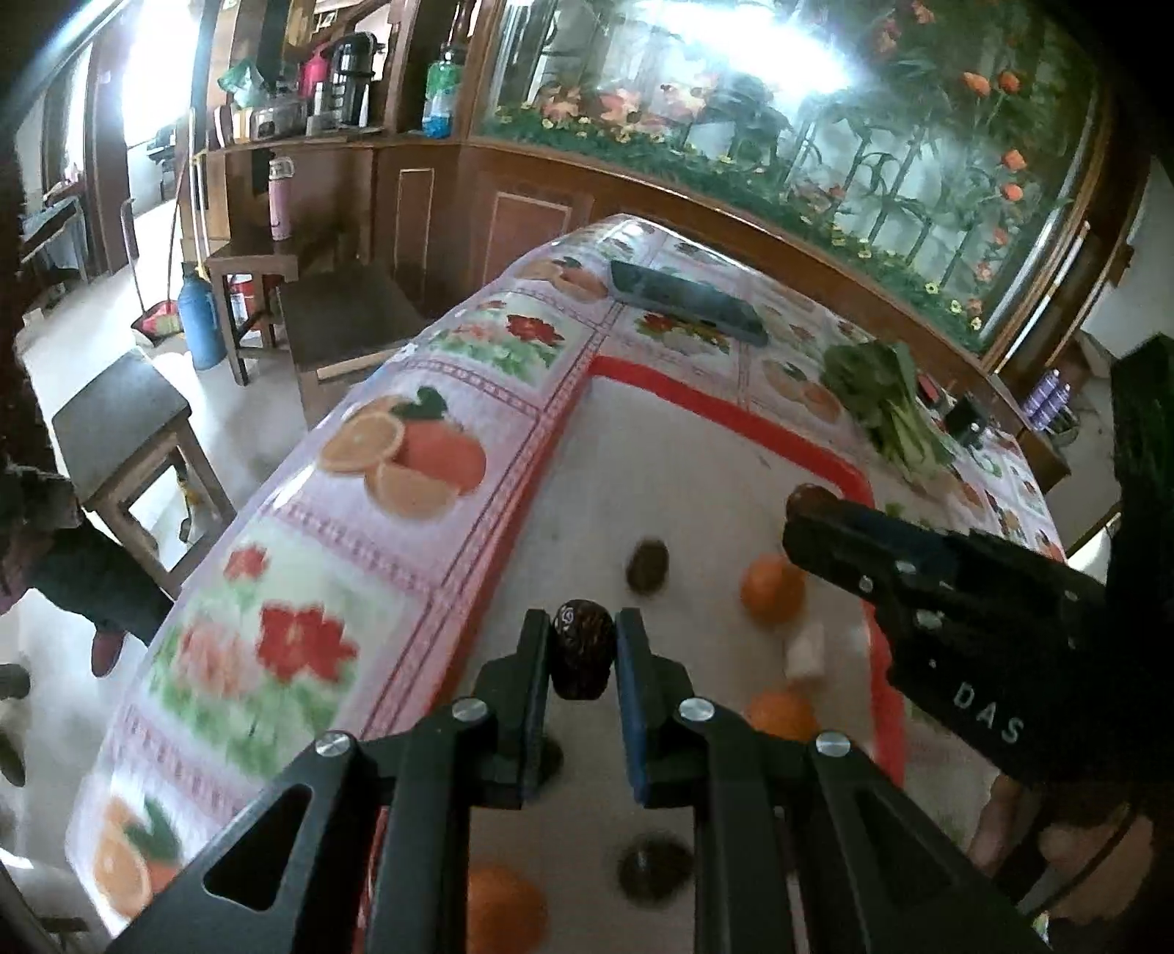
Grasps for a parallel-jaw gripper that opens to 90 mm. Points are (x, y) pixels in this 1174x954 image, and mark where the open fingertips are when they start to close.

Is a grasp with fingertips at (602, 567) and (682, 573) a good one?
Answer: Yes

